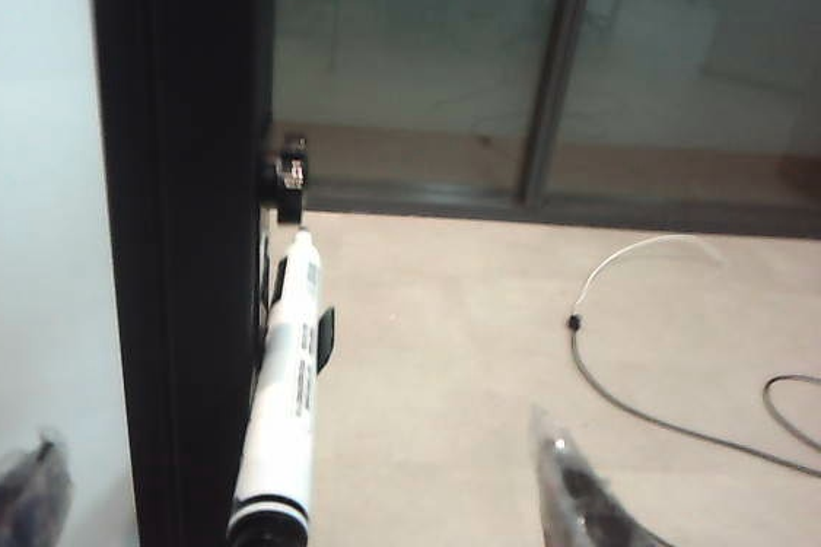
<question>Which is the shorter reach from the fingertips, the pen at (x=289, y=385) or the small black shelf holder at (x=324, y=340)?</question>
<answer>pen</answer>
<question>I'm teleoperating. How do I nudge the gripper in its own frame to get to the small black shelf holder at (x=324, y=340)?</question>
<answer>0.4 cm to the left / 5.2 cm down / 7.7 cm forward</answer>
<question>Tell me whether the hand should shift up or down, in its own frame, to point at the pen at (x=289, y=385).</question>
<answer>down</answer>
